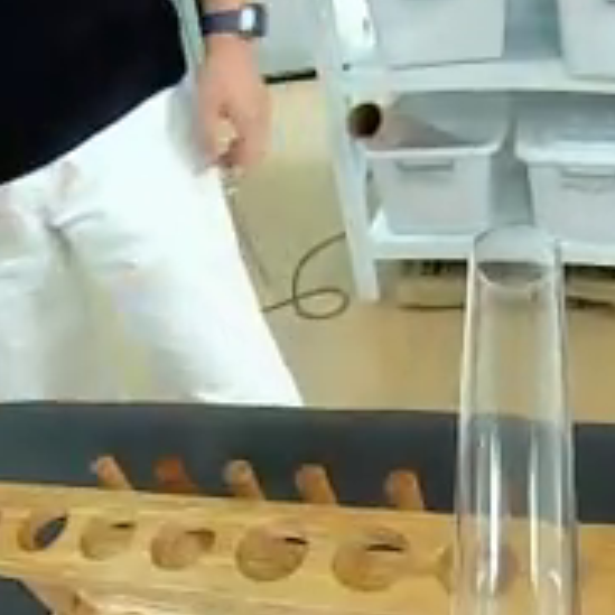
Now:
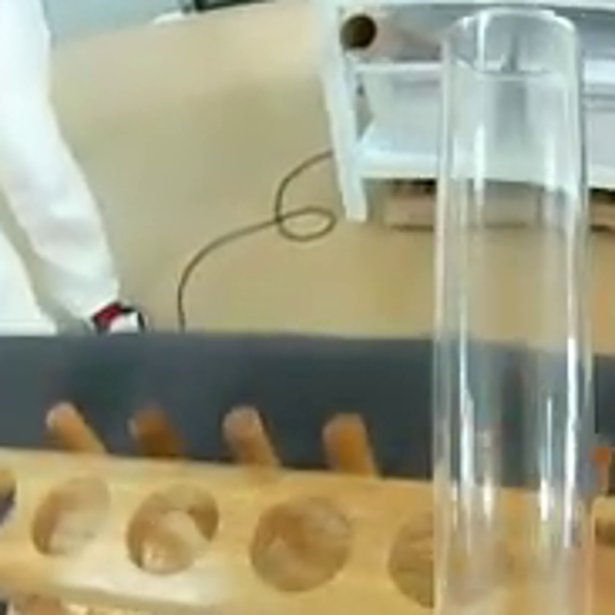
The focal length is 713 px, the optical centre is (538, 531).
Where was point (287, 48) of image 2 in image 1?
[298, 130]
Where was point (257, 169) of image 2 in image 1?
[274, 250]
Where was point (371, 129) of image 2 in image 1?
[380, 214]
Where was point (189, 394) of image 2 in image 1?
[204, 456]
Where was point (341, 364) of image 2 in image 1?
[327, 432]
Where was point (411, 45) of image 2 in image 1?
[415, 130]
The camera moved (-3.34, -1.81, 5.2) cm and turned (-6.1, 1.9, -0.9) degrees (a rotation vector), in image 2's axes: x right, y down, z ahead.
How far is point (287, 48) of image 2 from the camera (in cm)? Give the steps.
Same point in image 1: (298, 130)
Lens distortion: too large to triangulate
Depth by eye ≈ 206.6 cm
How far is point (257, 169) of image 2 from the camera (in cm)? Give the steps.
Same point in image 1: (274, 250)
Lens distortion: too large to triangulate
Depth by eye ≈ 164.0 cm
